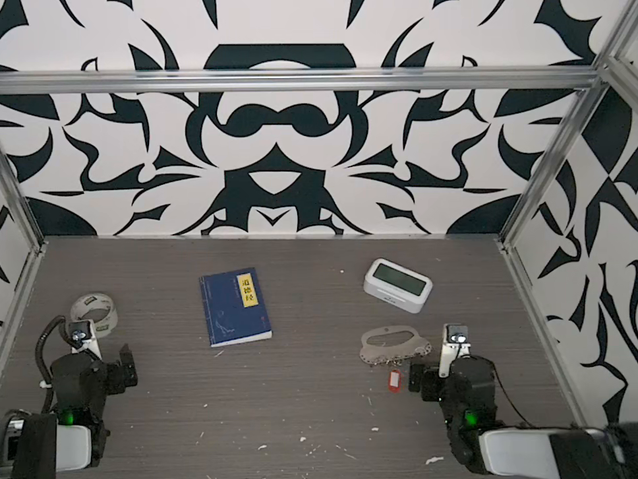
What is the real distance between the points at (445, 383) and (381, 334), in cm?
23.6
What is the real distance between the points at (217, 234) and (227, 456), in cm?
57.8
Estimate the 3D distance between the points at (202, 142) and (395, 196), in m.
0.471
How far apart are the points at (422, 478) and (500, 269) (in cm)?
59.1
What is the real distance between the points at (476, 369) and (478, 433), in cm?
9.5
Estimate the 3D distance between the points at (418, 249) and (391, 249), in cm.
8.1
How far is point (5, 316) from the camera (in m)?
1.147
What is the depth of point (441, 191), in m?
1.173
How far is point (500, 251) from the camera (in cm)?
123.8
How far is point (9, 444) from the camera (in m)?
0.525
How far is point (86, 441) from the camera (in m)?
0.680
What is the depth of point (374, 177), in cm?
115.9
